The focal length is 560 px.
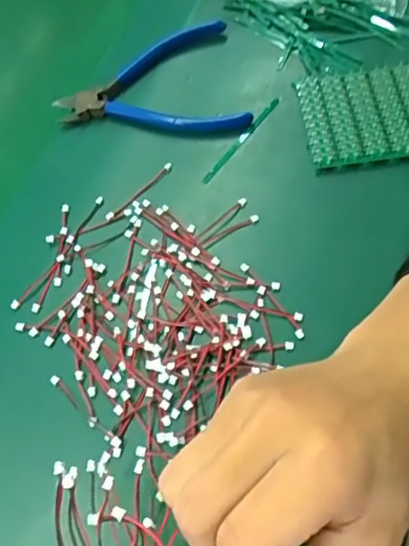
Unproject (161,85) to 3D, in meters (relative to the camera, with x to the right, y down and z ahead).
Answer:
(-0.033, -0.144, 0.420)

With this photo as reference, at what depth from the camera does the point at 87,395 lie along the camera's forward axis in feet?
1.10

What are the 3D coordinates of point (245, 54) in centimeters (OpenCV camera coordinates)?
(3.3, -17.8, 43.8)

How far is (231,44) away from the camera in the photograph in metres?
0.45

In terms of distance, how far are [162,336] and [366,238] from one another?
14.3 cm

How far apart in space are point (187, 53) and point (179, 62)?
0.041 ft

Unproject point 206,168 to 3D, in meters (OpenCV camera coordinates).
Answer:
(0.001, -0.073, 0.389)

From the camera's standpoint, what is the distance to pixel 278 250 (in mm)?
357

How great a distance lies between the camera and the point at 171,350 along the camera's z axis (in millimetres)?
334

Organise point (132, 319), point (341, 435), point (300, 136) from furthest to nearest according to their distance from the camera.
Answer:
point (300, 136) > point (132, 319) > point (341, 435)

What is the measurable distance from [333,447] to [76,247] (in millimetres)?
236

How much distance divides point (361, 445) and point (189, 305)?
169 mm

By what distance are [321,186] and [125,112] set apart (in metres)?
0.15

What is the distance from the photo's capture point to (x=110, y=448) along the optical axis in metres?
0.32

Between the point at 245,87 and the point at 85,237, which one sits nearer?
the point at 85,237

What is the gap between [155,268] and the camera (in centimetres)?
35.9

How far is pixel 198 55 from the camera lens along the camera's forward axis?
436mm

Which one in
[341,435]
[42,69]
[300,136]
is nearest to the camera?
[341,435]

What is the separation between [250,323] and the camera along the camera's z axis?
0.34 metres

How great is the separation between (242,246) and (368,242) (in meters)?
0.08

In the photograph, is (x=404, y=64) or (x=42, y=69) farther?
(x=42, y=69)

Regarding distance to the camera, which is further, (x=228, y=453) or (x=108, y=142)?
(x=108, y=142)

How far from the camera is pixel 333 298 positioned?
338mm
